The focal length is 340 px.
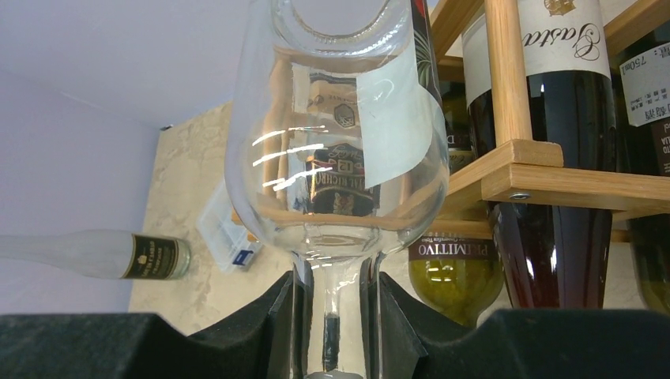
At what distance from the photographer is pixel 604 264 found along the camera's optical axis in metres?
0.174

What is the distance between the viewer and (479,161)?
0.447ft

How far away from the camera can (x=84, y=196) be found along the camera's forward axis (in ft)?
2.469

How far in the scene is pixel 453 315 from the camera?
261mm

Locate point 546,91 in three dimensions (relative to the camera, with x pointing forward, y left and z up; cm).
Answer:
(17.0, -10.3, 5.1)

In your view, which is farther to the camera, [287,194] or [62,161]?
[62,161]

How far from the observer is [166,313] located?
2.197ft

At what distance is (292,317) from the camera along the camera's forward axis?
11.3 cm

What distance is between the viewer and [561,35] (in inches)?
6.77

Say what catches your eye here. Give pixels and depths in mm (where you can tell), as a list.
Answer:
- wine rack [521,169]: 117 mm
- clear wine bottle [335,151]

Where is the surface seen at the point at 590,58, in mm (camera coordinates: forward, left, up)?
(171, -126, 68)

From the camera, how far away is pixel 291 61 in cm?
12.0

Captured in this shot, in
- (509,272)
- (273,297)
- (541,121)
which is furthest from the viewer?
(509,272)

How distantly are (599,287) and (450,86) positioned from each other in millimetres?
169

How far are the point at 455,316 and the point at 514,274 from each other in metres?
0.086

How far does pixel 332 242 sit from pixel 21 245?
58.8cm

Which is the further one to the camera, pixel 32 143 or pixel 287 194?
pixel 32 143

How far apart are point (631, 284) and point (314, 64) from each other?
0.308m
